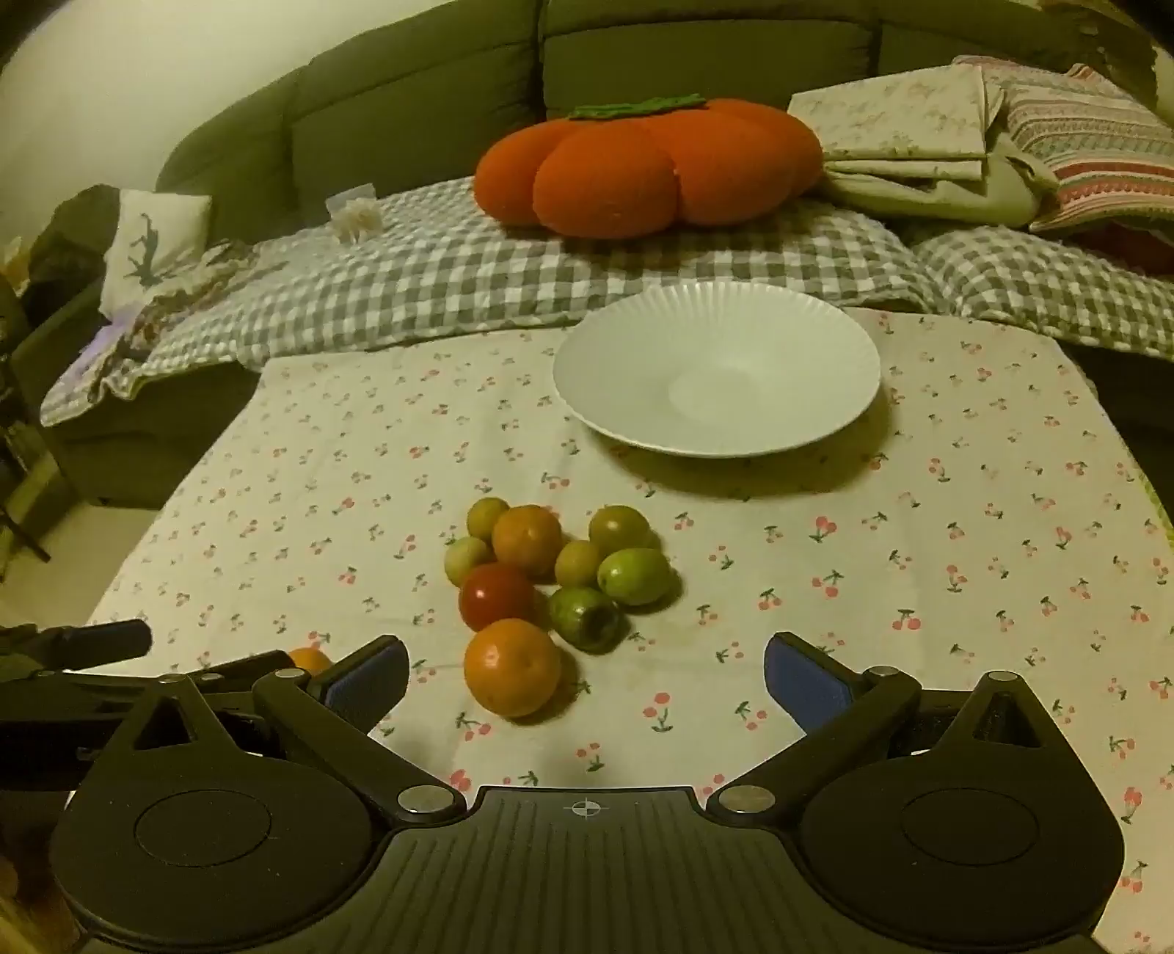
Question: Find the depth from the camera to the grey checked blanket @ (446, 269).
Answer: Estimated at 19.3 inches.

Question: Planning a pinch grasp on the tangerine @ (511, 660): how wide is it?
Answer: 1.6 inches

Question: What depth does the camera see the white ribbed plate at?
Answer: That's 15.1 inches.

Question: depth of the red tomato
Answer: I'd say 9.7 inches.

